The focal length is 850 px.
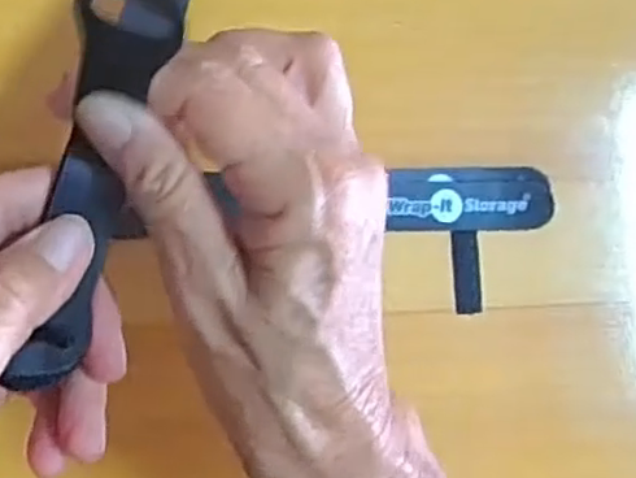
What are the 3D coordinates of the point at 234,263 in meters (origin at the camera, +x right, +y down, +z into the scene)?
(-0.022, 0.006, 0.221)

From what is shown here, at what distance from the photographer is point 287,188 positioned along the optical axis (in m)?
0.213

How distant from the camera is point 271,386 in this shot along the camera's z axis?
22.0 centimetres

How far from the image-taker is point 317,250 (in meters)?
0.216

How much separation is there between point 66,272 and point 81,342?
1.9 cm

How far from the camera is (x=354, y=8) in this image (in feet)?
1.142

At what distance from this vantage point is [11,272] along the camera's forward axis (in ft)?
0.697

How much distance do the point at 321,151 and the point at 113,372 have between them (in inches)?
3.24

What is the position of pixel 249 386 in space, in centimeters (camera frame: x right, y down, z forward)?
(-1.8, 3.7, 22.2)

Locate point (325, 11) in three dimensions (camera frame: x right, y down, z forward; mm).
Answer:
(3, -92, 341)

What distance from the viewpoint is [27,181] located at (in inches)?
9.28

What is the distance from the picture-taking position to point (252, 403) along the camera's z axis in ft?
0.734

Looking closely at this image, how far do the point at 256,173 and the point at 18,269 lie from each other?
66 millimetres

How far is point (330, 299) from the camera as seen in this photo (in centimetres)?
21.9

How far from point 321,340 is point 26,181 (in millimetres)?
94

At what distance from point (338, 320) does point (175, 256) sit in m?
0.045

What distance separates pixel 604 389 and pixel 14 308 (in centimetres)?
26.0

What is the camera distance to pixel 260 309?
0.216 m
